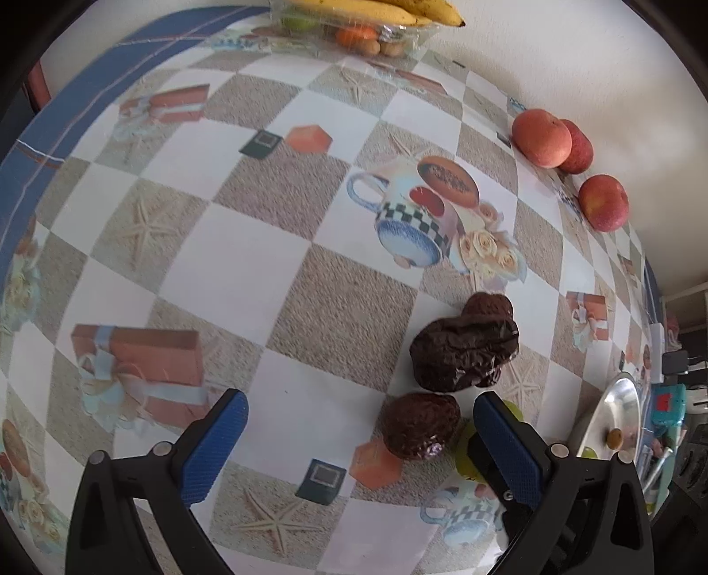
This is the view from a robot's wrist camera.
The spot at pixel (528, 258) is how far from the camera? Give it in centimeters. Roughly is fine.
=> 18
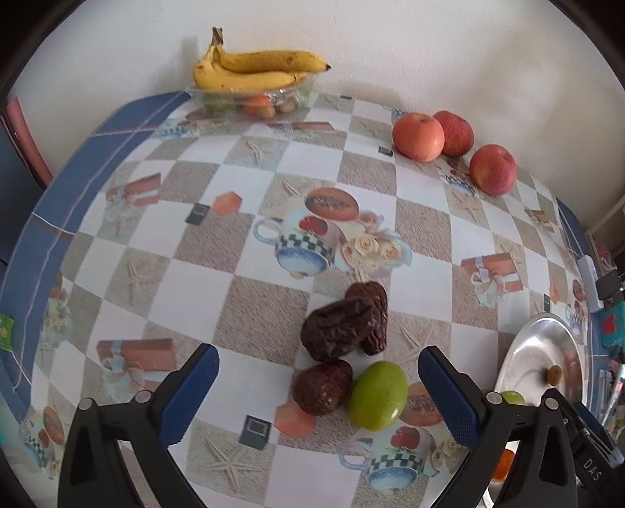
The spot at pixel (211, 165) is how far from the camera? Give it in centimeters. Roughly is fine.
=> 23
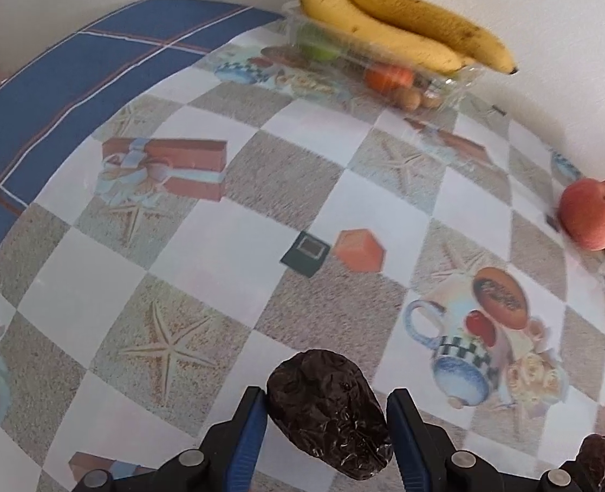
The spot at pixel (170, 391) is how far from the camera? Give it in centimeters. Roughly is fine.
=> 13
